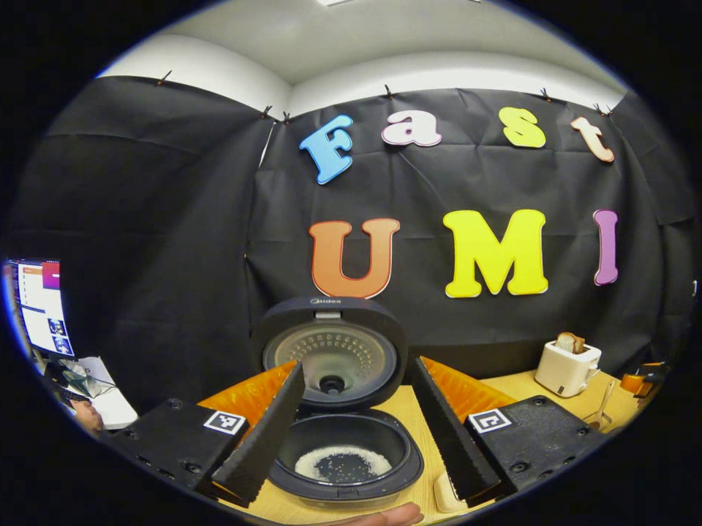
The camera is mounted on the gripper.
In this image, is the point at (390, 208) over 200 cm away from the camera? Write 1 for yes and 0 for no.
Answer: 0
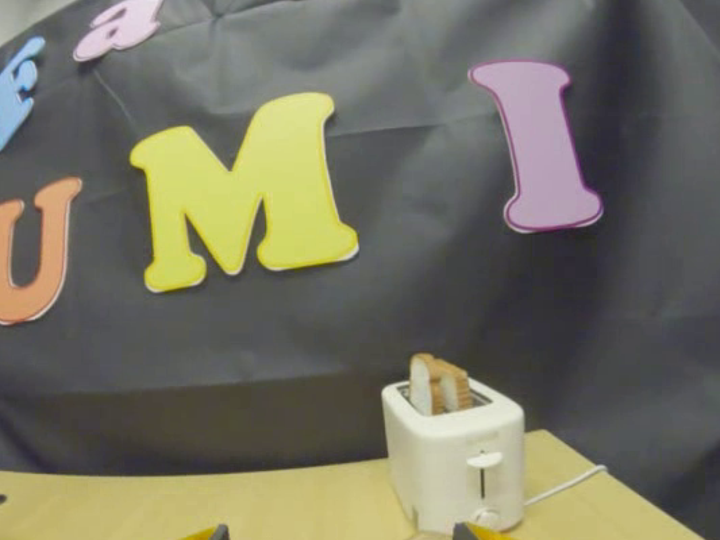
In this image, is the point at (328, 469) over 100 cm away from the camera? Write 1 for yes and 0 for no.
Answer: 0
